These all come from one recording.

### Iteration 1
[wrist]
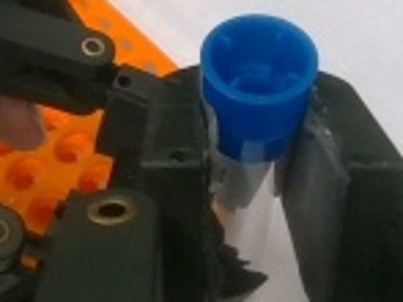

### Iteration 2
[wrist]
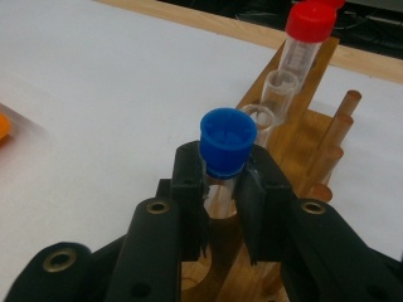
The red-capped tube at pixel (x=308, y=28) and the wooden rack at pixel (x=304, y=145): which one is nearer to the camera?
The red-capped tube is nearer.
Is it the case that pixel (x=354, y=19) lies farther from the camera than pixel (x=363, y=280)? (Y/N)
Y
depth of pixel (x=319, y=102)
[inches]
Roughly 11.4in from the viewpoint.

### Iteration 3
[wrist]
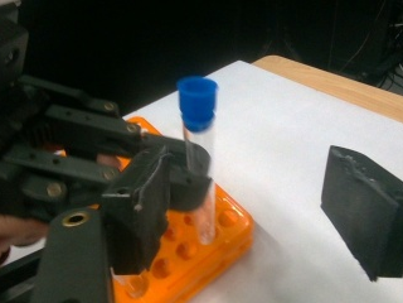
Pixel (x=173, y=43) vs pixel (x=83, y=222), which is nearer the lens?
It looks like pixel (x=83, y=222) is nearer.
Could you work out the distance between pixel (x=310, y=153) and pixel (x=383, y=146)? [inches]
My estimate is 3.6in.
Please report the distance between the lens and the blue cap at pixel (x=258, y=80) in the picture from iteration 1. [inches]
Estimated at 3.1in.
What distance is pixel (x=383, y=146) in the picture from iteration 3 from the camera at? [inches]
I'd estimate 13.1in.
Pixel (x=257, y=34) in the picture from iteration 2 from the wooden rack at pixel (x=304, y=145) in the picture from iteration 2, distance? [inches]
roughly 10.5in
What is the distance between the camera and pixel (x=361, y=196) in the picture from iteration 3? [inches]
3.1in from the camera.
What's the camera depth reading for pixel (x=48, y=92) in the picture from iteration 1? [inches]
Maybe 5.7in.
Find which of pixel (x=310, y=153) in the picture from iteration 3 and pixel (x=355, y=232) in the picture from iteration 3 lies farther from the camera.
Pixel (x=310, y=153) in the picture from iteration 3 is the farther one.
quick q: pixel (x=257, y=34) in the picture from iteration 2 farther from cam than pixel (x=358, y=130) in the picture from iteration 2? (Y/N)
Y
